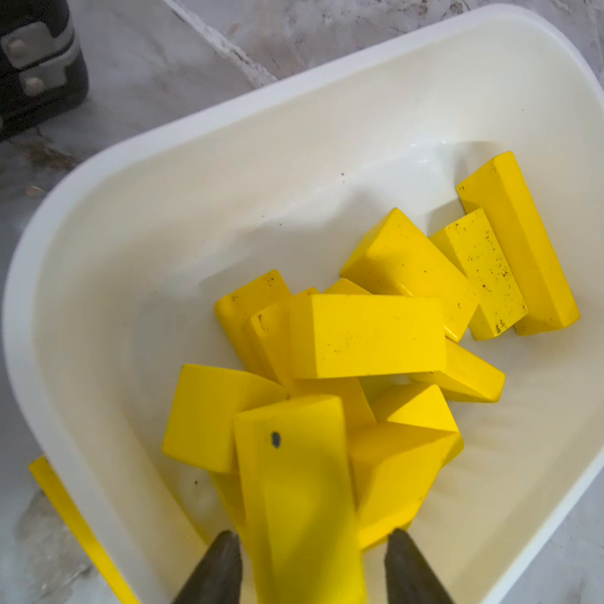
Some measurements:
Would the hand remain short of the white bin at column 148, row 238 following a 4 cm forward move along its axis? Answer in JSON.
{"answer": true}
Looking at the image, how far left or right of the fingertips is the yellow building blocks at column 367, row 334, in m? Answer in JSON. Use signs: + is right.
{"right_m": 0.017}
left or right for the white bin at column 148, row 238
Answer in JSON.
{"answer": "left"}
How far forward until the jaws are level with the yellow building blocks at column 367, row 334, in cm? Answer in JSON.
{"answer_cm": 4.5}
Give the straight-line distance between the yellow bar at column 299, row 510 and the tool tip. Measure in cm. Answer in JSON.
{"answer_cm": 0.9}
